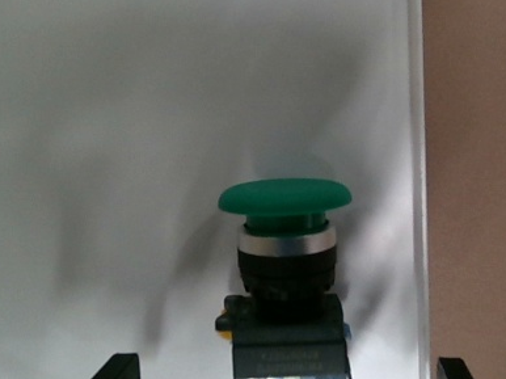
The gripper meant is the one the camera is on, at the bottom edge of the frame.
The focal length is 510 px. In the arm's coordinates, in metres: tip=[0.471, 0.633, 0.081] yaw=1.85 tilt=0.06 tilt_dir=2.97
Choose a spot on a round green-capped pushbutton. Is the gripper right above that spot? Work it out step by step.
Round green-capped pushbutton: at (278, 206)
Spot straight below the gripper: (293, 370)
Offset right in the picture ≈ -0.003 m
Offset up in the picture ≈ 0.055 m
Picture right, in the arm's axes = (cos(yaw), sin(yaw)) = (cos(1.85), sin(1.85)) = (-0.276, 0.961)
Picture up, in the arm's axes = (-sin(yaw), cos(yaw)) = (-0.961, -0.276)
Move = offset right × picture right + offset up × picture up = -0.003 × (-0.276, 0.961) + 0.055 × (-0.961, -0.276) = (-0.052, -0.018) m
Target = tip + move = (0.471, 0.633) + (-0.052, -0.018) = (0.419, 0.615) m
Distance to move = √((-0.052)² + (-0.018)²) = 0.055 m
Lined up (within 0.02 m)? 0.055 ≥ 0.02, so no
